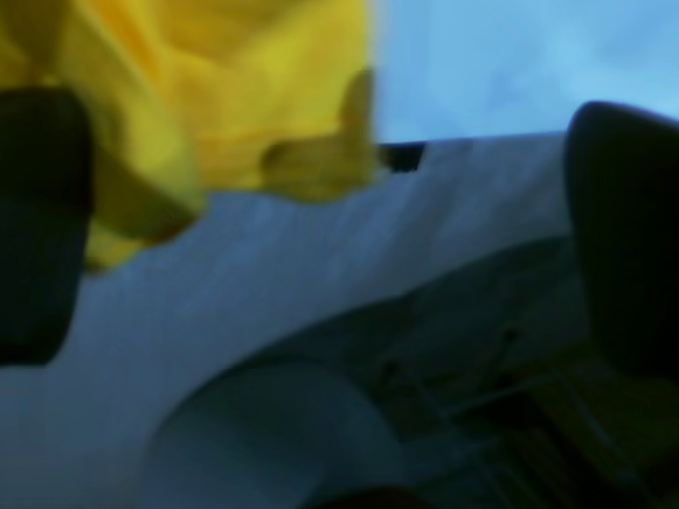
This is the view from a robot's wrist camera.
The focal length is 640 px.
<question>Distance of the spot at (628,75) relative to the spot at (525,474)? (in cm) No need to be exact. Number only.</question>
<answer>178</answer>
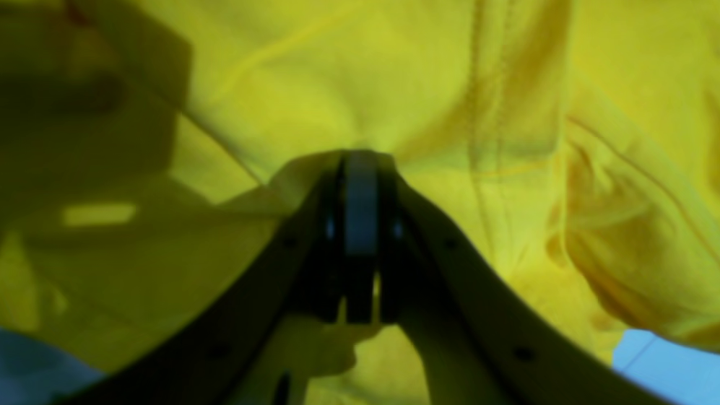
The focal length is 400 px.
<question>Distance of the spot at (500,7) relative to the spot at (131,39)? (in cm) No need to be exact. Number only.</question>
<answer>8</answer>
